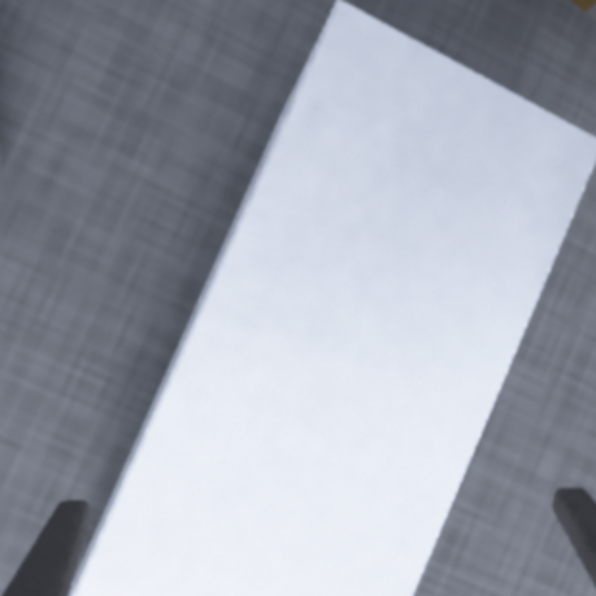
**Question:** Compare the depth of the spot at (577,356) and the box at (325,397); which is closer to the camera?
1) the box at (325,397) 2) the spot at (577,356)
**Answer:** 1)

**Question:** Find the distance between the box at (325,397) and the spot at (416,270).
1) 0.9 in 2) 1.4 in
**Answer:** 2)

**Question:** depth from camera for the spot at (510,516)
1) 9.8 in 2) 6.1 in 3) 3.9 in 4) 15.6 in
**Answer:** 1)

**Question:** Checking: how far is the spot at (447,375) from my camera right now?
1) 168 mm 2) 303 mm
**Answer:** 1)

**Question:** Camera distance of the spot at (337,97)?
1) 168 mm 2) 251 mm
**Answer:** 1)

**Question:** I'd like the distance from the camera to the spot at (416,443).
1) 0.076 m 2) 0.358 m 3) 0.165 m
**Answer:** 3)

